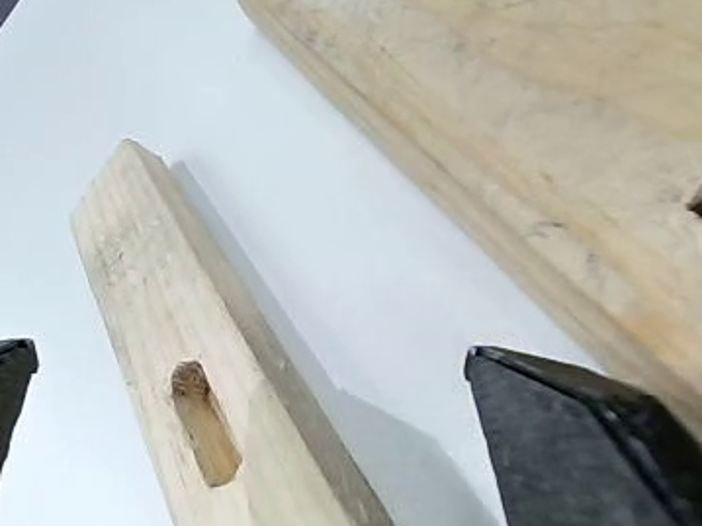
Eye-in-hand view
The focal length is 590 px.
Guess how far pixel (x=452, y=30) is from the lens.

13.9 cm

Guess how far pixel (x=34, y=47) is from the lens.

33.8 cm

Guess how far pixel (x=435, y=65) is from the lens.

13.7 cm

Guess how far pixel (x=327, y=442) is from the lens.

12.0 cm

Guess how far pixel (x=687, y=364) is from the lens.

9.0 cm

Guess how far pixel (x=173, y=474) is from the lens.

12.1 cm

